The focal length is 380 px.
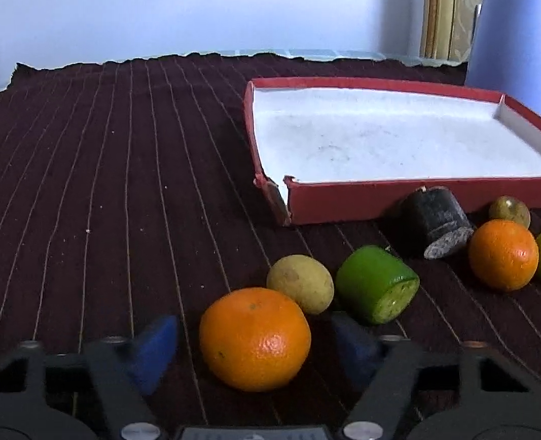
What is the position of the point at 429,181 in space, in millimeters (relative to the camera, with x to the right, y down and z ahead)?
(93, -23, 209)

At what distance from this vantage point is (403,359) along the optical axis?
0.09 m

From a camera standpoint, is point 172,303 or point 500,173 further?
point 500,173

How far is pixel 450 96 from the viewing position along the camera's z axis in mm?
382

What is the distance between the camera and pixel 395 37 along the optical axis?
835 mm

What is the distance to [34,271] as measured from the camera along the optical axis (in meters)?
0.18

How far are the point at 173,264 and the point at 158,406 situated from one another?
0.08 m

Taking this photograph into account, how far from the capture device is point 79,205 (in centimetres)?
23.7

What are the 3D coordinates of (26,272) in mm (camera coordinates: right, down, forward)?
(-140, 30, 184)

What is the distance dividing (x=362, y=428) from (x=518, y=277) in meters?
0.16

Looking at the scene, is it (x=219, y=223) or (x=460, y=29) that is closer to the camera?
(x=219, y=223)

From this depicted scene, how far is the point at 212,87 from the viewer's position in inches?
17.40

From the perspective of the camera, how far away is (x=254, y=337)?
4.97 inches

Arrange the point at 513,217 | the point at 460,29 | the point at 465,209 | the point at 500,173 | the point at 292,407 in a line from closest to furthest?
the point at 292,407 < the point at 513,217 < the point at 465,209 < the point at 500,173 < the point at 460,29

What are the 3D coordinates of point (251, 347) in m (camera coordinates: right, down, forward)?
(-0.006, 0.044, 0.124)

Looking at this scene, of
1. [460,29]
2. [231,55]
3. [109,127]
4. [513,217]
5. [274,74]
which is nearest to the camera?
[513,217]

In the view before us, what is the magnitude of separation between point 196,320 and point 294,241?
7.5 cm

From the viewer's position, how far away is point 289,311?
136 mm

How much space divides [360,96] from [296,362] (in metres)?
0.31

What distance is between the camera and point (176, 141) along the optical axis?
0.32m

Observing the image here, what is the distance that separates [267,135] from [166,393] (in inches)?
9.27

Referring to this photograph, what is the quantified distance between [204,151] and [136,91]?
0.21m

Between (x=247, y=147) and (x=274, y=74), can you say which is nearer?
(x=247, y=147)
